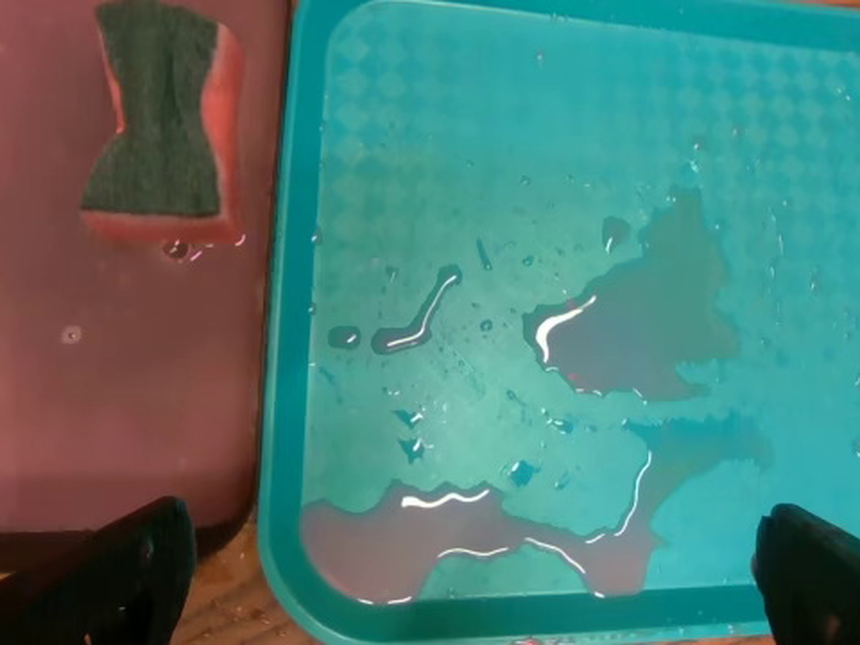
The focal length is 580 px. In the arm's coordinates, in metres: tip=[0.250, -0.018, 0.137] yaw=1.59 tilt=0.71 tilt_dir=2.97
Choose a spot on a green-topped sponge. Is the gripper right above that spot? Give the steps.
Green-topped sponge: pixel (162, 117)
Spot straight below the gripper: (414, 491)
Gap right in the image ≈ -0.103 m
Gap up in the image ≈ 0.138 m
Image right, in the arm's axes = (cos(yaw), sin(yaw)) = (cos(1.59), sin(1.59)) = (-0.019, 1.000)
Image up, in the arm's axes = (-sin(yaw), cos(yaw)) = (-1.000, -0.019)
Move = gap right × image right + gap up × image up = -0.103 × (-0.019, 1.000) + 0.138 × (-1.000, -0.019) = (-0.136, -0.106) m
New position = tip + move = (0.250, -0.018) + (-0.136, -0.106) = (0.114, -0.124) m
Distance to move = √((-0.136)² + (-0.106)²) = 0.172 m
Lined up (within 0.02 m)? 0.172 ≥ 0.02, so no
